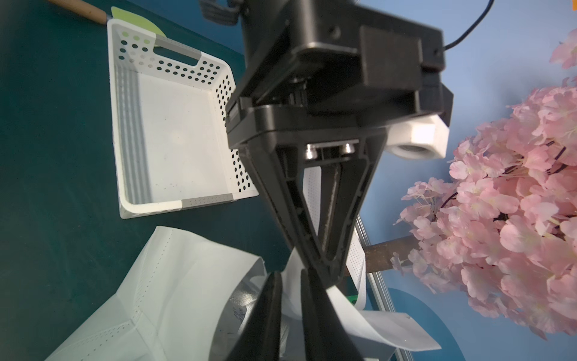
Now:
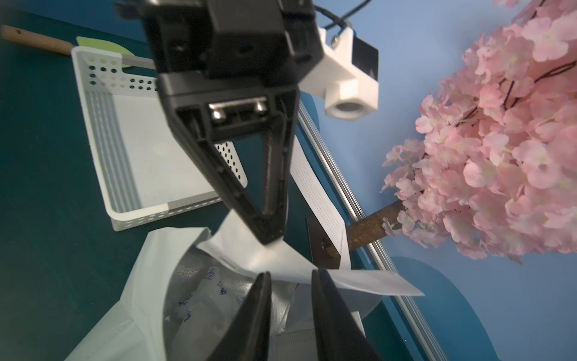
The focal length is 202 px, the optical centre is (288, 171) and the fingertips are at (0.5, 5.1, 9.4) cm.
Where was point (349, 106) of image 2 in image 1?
[414, 148]
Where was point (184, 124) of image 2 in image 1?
[280, 162]
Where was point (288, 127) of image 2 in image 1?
[369, 171]
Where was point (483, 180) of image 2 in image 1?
[521, 246]
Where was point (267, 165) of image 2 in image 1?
[329, 201]
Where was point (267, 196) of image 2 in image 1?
[326, 236]
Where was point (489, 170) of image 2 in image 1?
[530, 237]
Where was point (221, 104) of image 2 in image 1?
[318, 145]
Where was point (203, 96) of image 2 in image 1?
[302, 134]
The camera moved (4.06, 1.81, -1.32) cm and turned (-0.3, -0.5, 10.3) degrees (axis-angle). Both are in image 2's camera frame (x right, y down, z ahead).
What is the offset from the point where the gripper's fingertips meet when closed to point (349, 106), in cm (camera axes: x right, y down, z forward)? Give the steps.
Match in image 1: (414, 148)
Lens distortion: small
Corrected for the turn = (414, 148) rotated by (0.3, 0.5, -10.3) degrees = (410, 124)
Shift in x = 410 - 349 = 61 px
Pixels from centre = 410 - 288 = 122 px
Depth = (focal length · move right - pixels from centre · move ahead) / shift = (202 · 4.06 - 122 · (-1.32)) / 61 = (820.12 - (-161.04)) / 61 = 981.16 / 61 = 16.1 cm
Right of the camera ≈ 4.9 cm
Down from the camera ≈ -4.8 cm
Offset = (right, down, depth) - fingertips = (4.9, -4.8, 16.1) - (0.5, 5.1, 9.4) = (4.4, -9.9, 6.7) cm
Is that point where the fingertips would close? no
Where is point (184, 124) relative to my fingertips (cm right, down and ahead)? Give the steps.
Match in image 1: (280, 162)
Lens distortion: small
Corrected for the turn = (280, 162) rotated by (0.3, 0.5, -10.3) degrees = (280, 162)
Shift in x = 280 - 184 = 96 px
Pixels from centre = 280 - 288 = -8 px
Depth = (focal length · move right - pixels from centre · move ahead) / shift = (202 · 4.06 - (-8) · (-1.32)) / 96 = (820.12 - 10.56) / 96 = 809.56 / 96 = 8.4 cm
Right of the camera ≈ -4.3 cm
Down from the camera ≈ -1.8 cm
Offset = (right, down, depth) - fingertips = (-4.3, -1.8, 8.4) - (0.5, 5.1, 9.4) = (-4.8, -6.9, -1.0) cm
Is that point where the fingertips would close? no
